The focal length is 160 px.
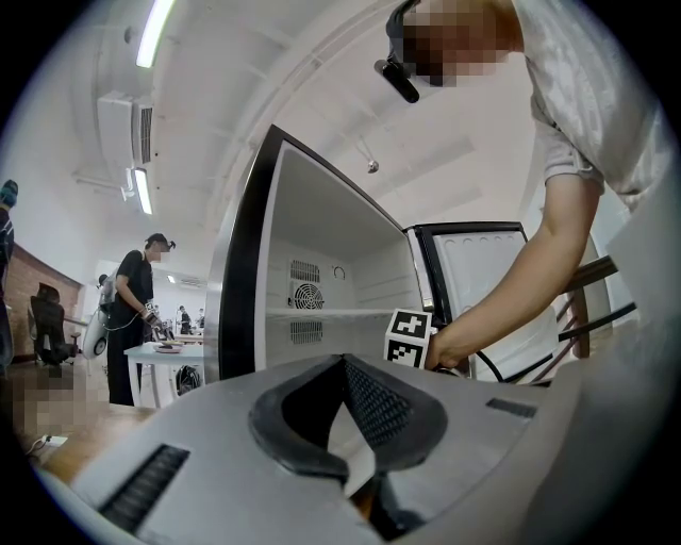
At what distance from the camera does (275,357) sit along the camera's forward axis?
0.273 meters

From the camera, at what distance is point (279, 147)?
0.508ft

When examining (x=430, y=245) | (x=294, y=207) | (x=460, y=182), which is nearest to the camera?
(x=294, y=207)

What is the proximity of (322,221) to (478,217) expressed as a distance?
4.590m

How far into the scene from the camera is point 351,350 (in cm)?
43.2

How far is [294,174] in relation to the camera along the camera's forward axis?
20.4 cm

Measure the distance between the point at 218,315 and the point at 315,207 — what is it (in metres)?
0.245

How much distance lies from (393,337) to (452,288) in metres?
0.243

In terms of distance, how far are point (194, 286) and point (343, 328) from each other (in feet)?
17.003

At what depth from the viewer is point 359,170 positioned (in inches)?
106.95

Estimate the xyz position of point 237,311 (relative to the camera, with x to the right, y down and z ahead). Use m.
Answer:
(-0.066, 0.025, 0.090)

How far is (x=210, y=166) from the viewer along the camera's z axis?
2.005 meters

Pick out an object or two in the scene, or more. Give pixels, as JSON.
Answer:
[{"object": "table", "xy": [168, 358]}]

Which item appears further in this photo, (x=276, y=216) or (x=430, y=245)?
(x=430, y=245)

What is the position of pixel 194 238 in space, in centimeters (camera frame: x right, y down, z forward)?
(-387.2, -86.8, 332.3)

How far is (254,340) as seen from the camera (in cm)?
9.3

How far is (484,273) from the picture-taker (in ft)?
1.149

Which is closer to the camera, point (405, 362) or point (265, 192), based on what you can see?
point (265, 192)
